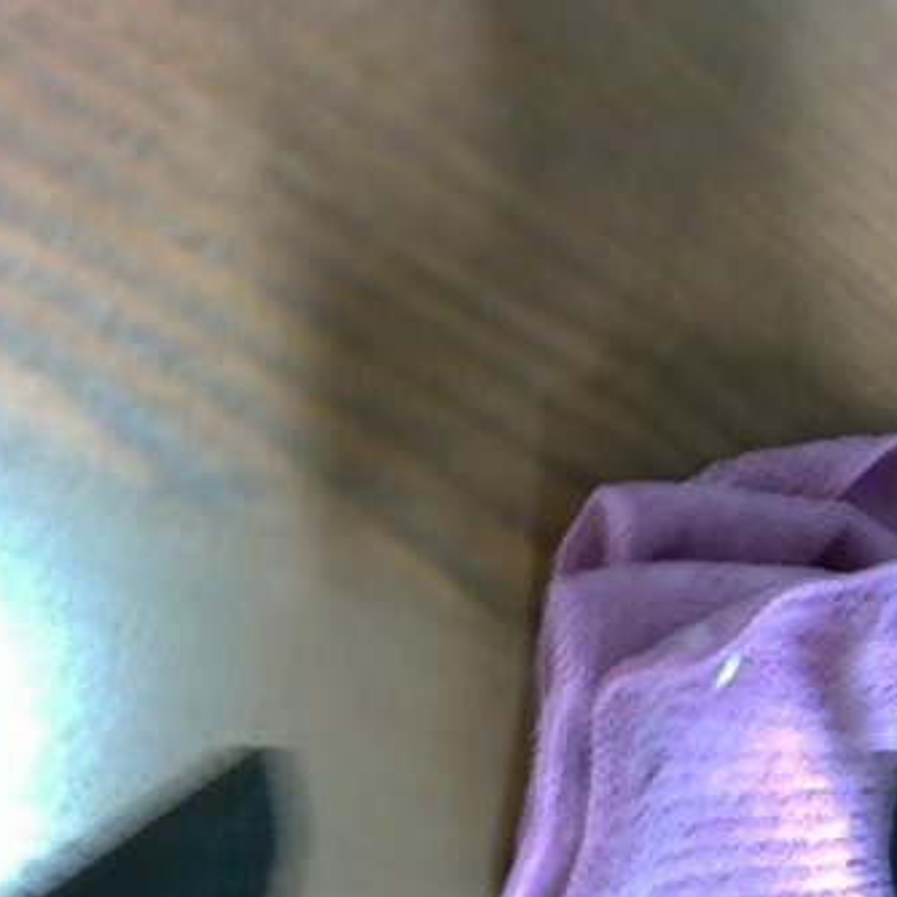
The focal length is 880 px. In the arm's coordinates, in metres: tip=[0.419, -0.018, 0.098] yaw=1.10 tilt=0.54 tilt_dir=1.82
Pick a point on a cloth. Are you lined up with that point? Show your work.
Cloth: pixel (815, 602)
Where the gripper would land: (369, 590)
Gap right in the image ~ 0.067 m
Gap up in the image ~ 0.006 m
Image right, in the arm's axes = (cos(yaw), sin(yaw)) = (cos(1.10), sin(1.10)) = (0.454, 0.891)
Image up, in the arm's axes = (-sin(yaw), cos(yaw)) = (-0.891, 0.454)
Move = gap right * image right + gap up * image up = 0.067 * (0.454, 0.891) + 0.006 * (-0.891, 0.454) = (0.025, 0.062) m
Target = tip + move = (0.419, -0.018) + (0.025, 0.062) = (0.444, 0.044) m
Length of the move = sqrt(0.025**2 + 0.062**2) = 0.067 m
Lined up (within 0.02 m)? 0.067 >= 0.02, so no
